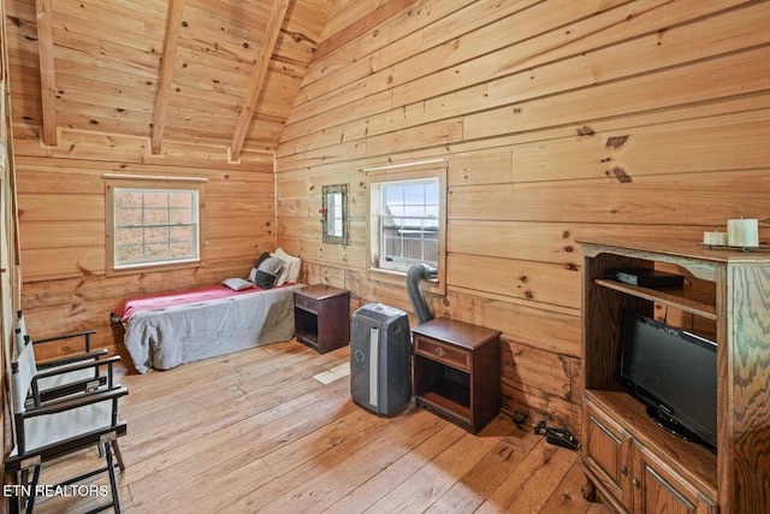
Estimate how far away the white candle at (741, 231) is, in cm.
129.7
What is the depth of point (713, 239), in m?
1.395
